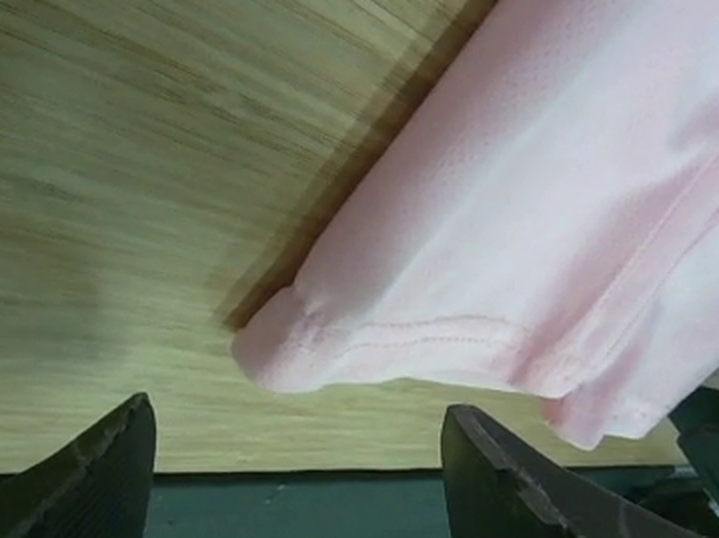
Say the depth of the point at 353,505. In m, please. Use a full sentence. -> The distance from the camera to the point at 353,505 comes out to 0.269 m.
The point at 591,23 is it farther from camera than the point at 37,35? -> Yes.
Which is nearest the camera out of the point at 523,397 and the point at 27,53? Use a full sentence. -> Between the point at 523,397 and the point at 27,53, the one that comes first in depth is the point at 27,53.
Find the real distance, not the image one, between the point at 39,467 and the point at 701,429. In m, please. Reply in plain English. -> Straight-line distance, the point at 39,467 to the point at 701,429: 0.277 m.
Measure the straight-line distance from the point at 27,53 to the point at 523,397. In m, please. Use a full sentence. -> Taking depth into account, the point at 27,53 and the point at 523,397 are 0.221 m apart.
